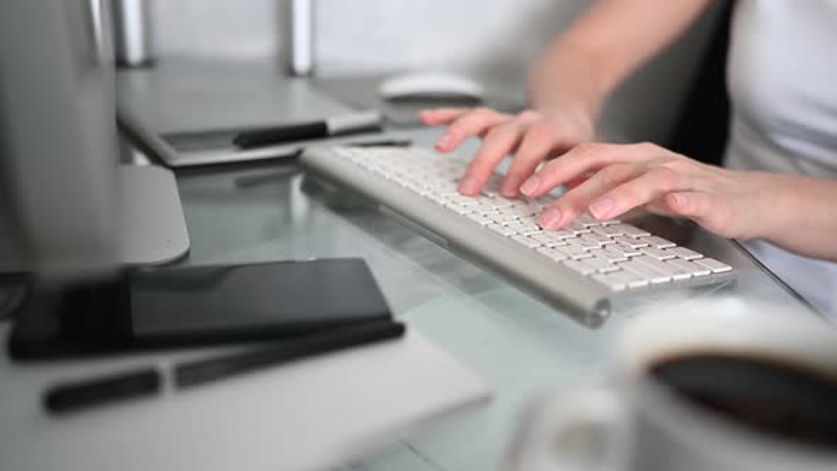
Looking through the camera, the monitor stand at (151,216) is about 55 centimetres away.
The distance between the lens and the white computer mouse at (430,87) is 85 centimetres.
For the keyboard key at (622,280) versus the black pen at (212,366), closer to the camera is the black pen.
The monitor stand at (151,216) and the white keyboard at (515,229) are 17 centimetres apart.
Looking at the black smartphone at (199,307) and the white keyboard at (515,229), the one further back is the white keyboard.
